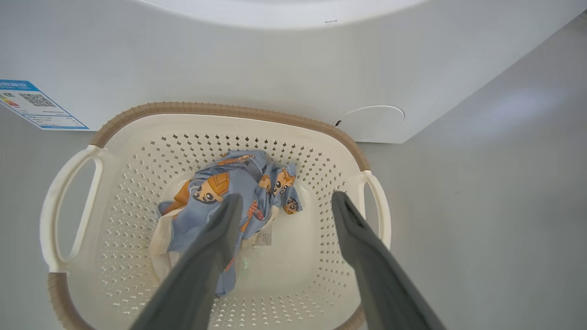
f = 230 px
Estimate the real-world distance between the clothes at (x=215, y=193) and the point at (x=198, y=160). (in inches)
4
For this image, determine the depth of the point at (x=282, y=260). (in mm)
327
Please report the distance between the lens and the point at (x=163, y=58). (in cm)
20
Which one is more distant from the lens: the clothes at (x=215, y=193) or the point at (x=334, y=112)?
point at (x=334, y=112)
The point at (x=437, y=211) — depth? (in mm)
400
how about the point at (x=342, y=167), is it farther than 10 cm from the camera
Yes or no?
Yes.
